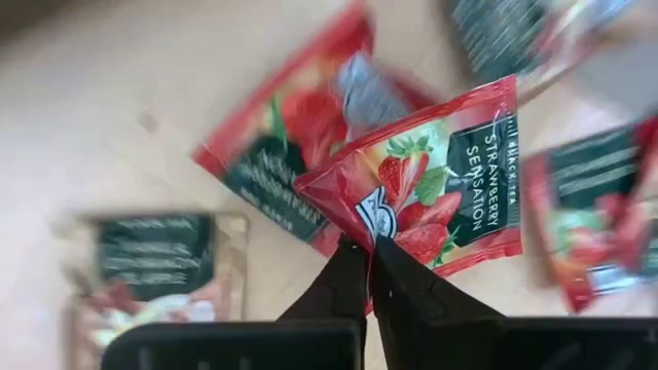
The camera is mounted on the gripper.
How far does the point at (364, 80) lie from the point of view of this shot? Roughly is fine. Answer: 5 inches
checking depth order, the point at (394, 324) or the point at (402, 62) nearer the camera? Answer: the point at (394, 324)
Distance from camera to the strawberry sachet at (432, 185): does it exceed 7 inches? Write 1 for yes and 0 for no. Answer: 0
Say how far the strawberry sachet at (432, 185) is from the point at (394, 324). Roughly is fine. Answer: 2 inches
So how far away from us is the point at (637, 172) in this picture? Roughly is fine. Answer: 5 inches
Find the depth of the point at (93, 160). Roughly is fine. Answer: 5 inches
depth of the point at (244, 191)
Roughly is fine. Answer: 5 inches
